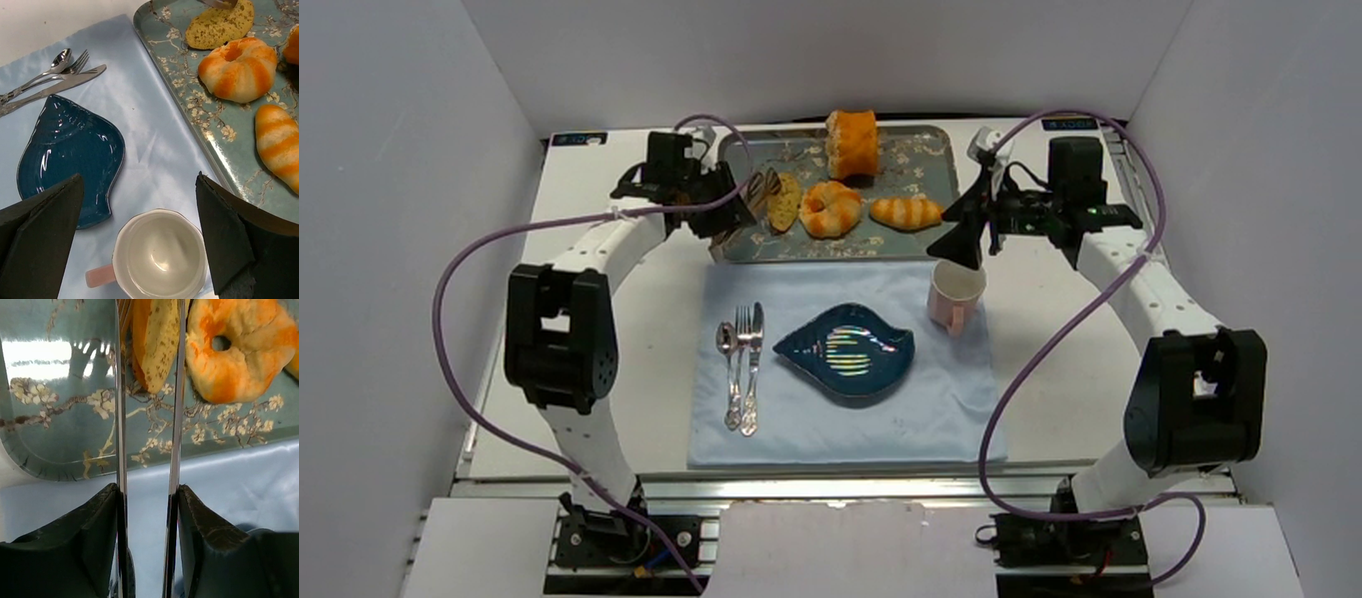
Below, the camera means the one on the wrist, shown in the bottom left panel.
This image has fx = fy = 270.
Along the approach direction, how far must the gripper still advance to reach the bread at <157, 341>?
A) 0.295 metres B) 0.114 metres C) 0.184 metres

B) 0.114 metres

